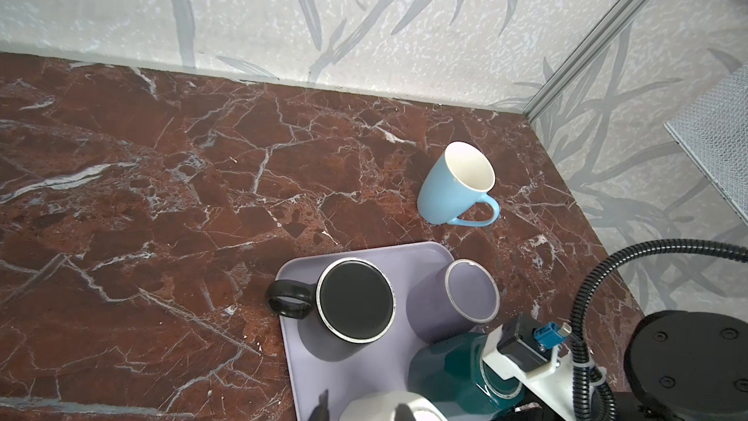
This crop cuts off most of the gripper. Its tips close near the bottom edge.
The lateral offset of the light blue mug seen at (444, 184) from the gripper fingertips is 12 cm to the right.
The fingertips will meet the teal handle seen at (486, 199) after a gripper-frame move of 18 cm to the right, 4 cm down and 34 cm forward.
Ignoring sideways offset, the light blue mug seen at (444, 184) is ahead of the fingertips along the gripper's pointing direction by 35 cm.
